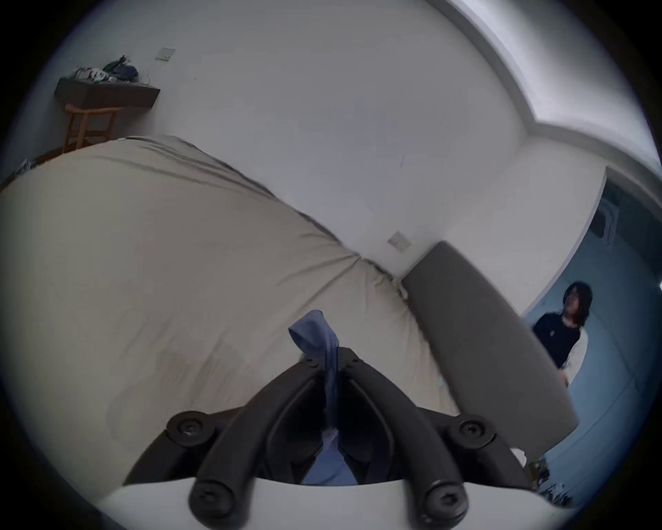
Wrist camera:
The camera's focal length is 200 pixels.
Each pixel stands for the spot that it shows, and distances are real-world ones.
The spot at (459, 166) to the spot at (205, 376), how far? 160.3 cm
Compute the norm of the vector from the spot at (361, 346) to the spot at (197, 221). 65.8 cm
Please tell me the depth of the spot at (361, 346) as seen from the camera. 60.6 cm
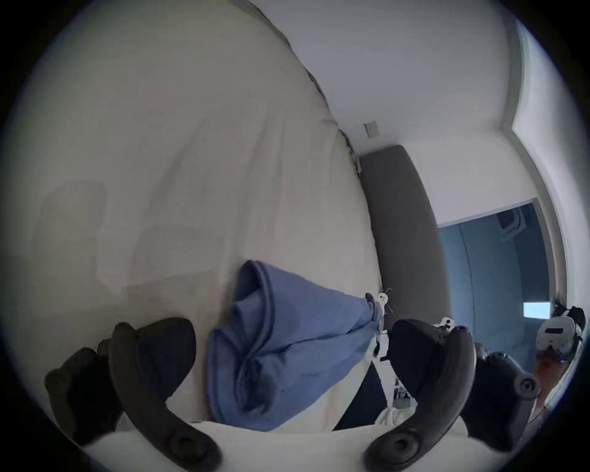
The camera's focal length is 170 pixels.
The spot at (355, 163) to the spot at (358, 92), how far? 60.9 cm
Compute the norm of the vector from the spot at (377, 151) to the spot at (409, 282). 115.9 cm
Please tell me the depth of the spot at (437, 148) as seen from the camera. 110.7 cm
